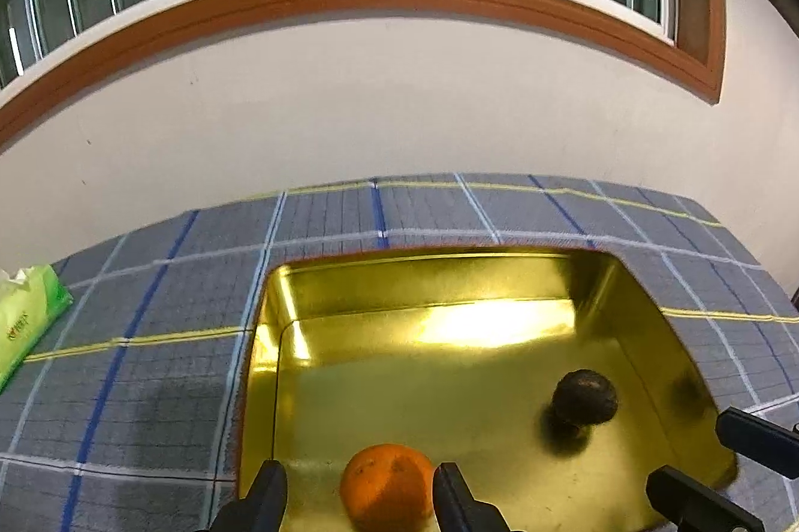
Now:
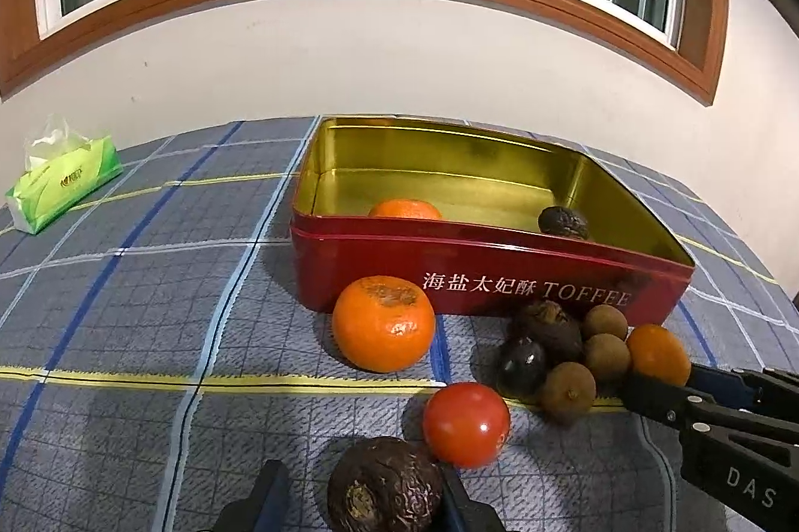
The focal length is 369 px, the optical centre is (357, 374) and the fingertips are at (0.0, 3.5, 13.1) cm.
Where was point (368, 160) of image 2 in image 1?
[339, 304]
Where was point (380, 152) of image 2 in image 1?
[353, 292]
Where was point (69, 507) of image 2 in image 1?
out of view
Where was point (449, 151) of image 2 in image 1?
[442, 274]
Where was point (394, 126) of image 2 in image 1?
[366, 260]
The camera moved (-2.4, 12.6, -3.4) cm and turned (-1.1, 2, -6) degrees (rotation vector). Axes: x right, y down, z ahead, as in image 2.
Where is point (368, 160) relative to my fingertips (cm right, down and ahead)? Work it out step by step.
Same point in image 1: (339, 304)
Lens distortion: too large to triangulate
Depth by eye ≈ 27.1 cm
Right of the camera ≈ 0.9 cm
Down from the camera ≈ -17.8 cm
Offset = (right, down, depth) - fingertips = (0.9, -17.8, 27.1) - (0.0, 3.5, 13.1) = (0.9, -21.3, 14.0) cm
Would the fingertips close on that exact spot? no
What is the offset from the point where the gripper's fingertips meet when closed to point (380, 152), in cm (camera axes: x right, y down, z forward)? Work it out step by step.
Same point in image 1: (353, 292)
Lens distortion: too large to triangulate
Depth by eye ≈ 26.5 cm
Right of the camera ≈ 1.9 cm
Down from the camera ≈ -18.4 cm
Offset = (right, down, depth) - fingertips = (1.9, -18.4, 26.5) - (0.0, 3.5, 13.1) = (1.9, -21.9, 13.4) cm
Would the fingertips close on that exact spot? no
